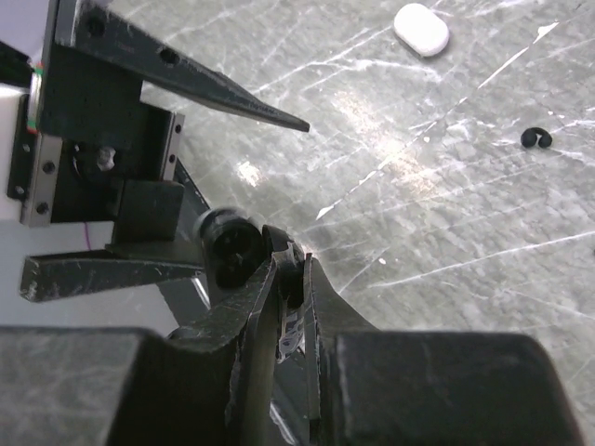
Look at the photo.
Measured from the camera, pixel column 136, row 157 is 8.9 in away.
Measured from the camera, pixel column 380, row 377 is 1.2 in away.
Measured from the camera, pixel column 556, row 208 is 13.9 in away.
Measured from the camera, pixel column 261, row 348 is 3.7 in away.
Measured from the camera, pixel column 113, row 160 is 8.3 in away.
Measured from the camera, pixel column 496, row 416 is 1.1 in away.
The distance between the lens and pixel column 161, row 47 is 6.8 in.
